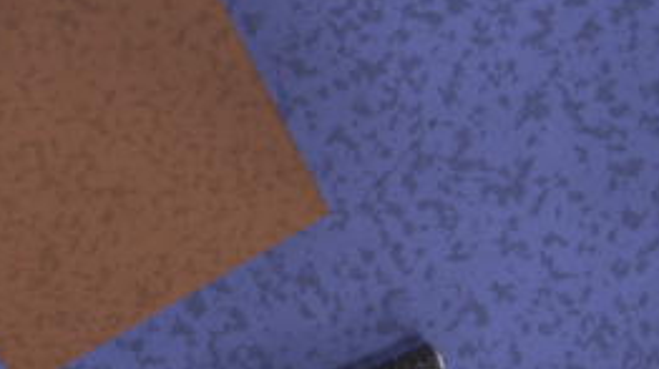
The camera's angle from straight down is 10 deg.
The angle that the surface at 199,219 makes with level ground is 30 deg.
